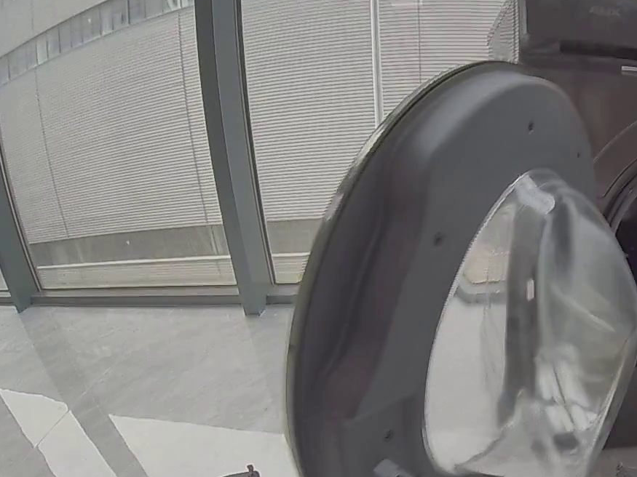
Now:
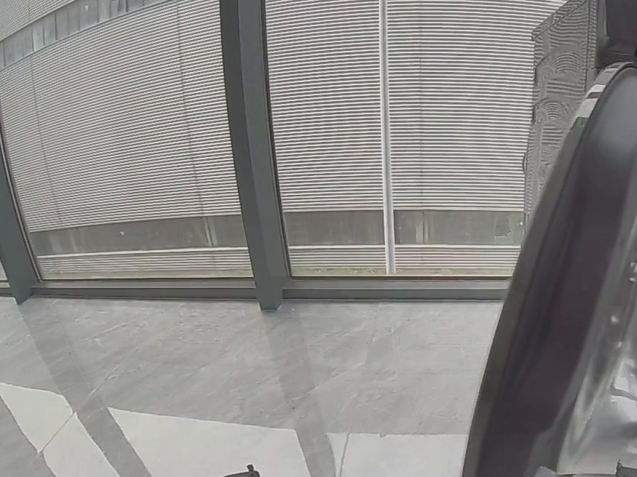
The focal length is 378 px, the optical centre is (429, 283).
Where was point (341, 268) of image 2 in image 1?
hidden
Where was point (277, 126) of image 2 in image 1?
[267, 135]
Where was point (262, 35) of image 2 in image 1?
[239, 48]
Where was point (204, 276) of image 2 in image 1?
[193, 284]
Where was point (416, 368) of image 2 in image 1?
hidden
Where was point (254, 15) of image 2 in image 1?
[230, 31]
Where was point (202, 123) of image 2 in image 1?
[186, 136]
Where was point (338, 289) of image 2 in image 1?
hidden
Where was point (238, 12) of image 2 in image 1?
[213, 30]
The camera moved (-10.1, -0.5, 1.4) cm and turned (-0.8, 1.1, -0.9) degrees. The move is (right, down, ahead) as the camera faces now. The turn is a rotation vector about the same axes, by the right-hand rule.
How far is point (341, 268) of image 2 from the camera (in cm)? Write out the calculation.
Same point in image 1: hidden, so can't triangulate
Estimated depth ≈ 139.5 cm
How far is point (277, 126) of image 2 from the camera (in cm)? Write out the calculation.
Same point in image 1: (267, 135)
Lens distortion: too large to triangulate
Estimated depth ≈ 115.4 cm
